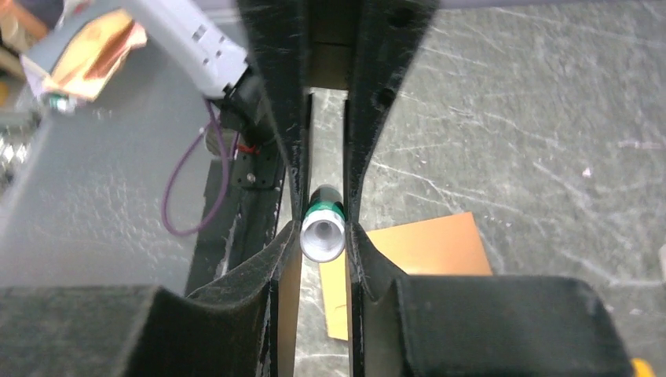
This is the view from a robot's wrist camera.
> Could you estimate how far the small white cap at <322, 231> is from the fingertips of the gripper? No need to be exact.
About 6 millimeters.
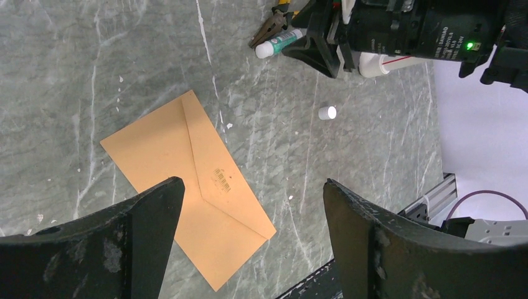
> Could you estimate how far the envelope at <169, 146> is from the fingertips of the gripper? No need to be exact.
About 176 millimeters.
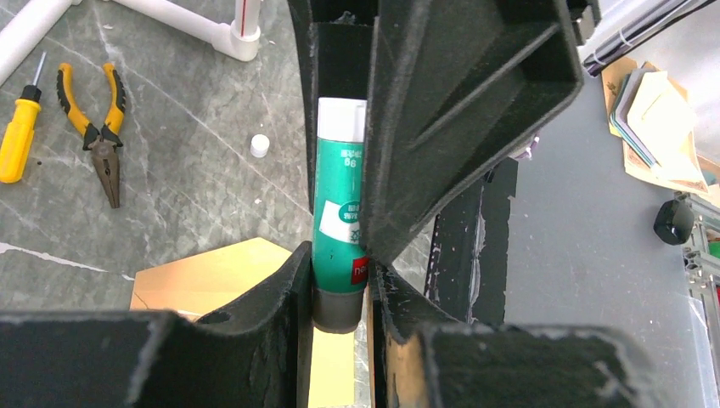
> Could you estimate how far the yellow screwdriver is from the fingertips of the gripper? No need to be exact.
About 376 millimeters.
